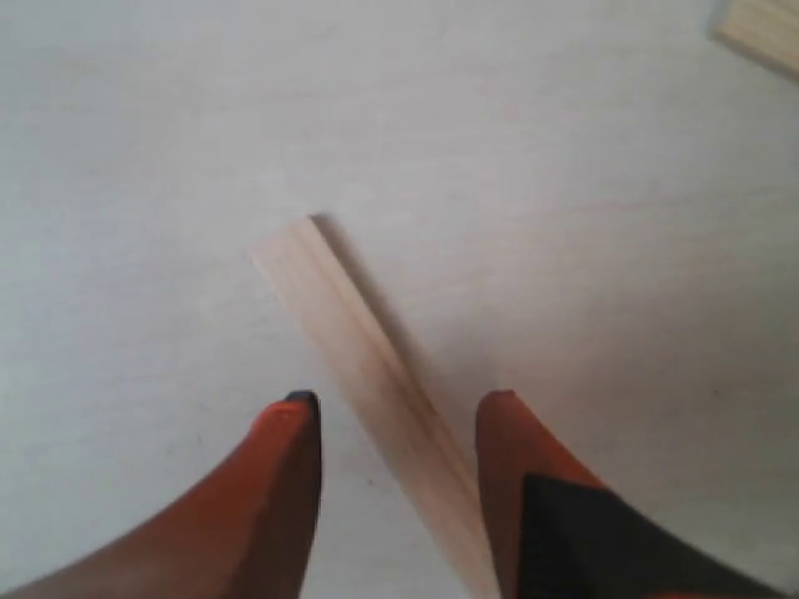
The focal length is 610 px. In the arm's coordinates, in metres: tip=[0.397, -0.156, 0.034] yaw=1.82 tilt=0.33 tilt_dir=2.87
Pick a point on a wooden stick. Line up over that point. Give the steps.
Wooden stick: pixel (303, 271)
Going straight down, the gripper lands at: (378, 384)
Error right in the picture ≈ -0.018 m
Error up in the picture ≈ 0.029 m
Picture right, in the arm's axes = (cos(yaw), sin(yaw)) = (cos(1.82), sin(1.82)) = (-0.247, 0.969)
Picture up, in the arm's axes = (-sin(yaw), cos(yaw)) = (-0.969, -0.247)
Move = error right × picture right + error up × picture up = -0.018 × (-0.247, 0.969) + 0.029 × (-0.969, -0.247) = (-0.024, -0.025) m
Target = tip + move = (0.397, -0.156) + (-0.024, -0.025) = (0.373, -0.181) m
Length of the move = √((-0.024)² + (-0.025)²) = 0.035 m
Lined up before the move (within 0.02 m)? 0.035 ≥ 0.02, so no
